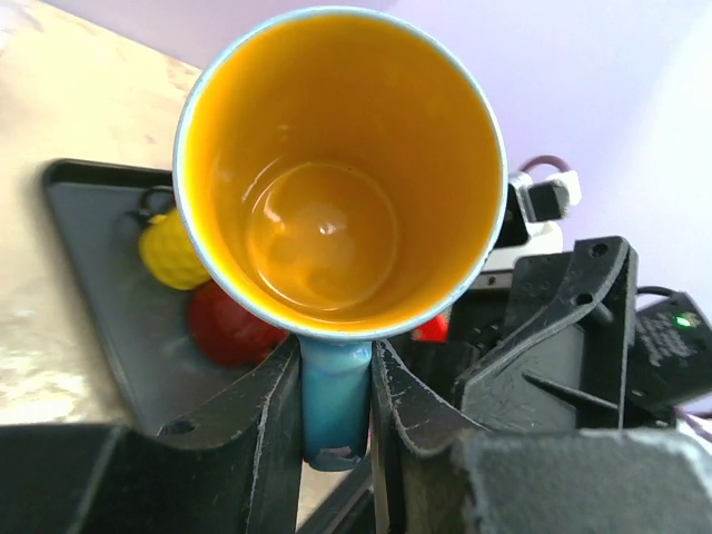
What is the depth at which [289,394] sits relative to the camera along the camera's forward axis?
100 mm

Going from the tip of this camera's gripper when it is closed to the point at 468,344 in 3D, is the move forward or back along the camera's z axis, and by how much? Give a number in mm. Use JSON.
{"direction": "forward", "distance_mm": 94}

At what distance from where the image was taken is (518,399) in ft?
0.51

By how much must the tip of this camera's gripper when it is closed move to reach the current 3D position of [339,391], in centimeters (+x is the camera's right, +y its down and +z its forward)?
(0.2, 0.7, -3.5)

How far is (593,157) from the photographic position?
691mm

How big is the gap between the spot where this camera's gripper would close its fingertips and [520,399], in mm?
69

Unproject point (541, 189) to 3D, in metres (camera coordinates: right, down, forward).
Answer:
(0.106, -0.048, 0.258)

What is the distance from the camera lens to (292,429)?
102 mm

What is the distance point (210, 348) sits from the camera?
19.35 inches

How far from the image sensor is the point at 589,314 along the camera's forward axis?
0.18 meters

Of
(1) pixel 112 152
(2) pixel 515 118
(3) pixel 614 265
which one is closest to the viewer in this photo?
(3) pixel 614 265

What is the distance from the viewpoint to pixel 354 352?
0.11 meters

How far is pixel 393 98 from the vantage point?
0.13 metres

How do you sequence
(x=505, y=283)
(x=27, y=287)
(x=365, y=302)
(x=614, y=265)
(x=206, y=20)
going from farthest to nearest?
1. (x=206, y=20)
2. (x=27, y=287)
3. (x=505, y=283)
4. (x=614, y=265)
5. (x=365, y=302)

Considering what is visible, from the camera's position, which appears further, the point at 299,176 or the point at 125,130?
the point at 125,130

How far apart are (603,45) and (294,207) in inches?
29.10

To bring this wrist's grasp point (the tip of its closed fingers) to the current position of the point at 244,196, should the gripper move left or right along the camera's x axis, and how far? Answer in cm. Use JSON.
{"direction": "left", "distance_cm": 3.0}

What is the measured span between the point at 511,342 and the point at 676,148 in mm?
663

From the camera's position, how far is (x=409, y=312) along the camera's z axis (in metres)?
0.11

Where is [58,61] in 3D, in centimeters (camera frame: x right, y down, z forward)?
(-35.9, -24.6, 50.5)

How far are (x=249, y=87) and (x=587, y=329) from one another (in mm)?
167

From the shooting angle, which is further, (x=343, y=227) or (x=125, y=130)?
(x=125, y=130)

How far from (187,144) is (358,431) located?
3.35 inches

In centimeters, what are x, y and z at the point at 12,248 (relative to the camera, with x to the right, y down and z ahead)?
(-30.6, -1.9, 37.4)

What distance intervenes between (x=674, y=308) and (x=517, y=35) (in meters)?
0.65

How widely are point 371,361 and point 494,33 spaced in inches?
31.45

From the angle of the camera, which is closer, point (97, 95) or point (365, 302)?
point (365, 302)
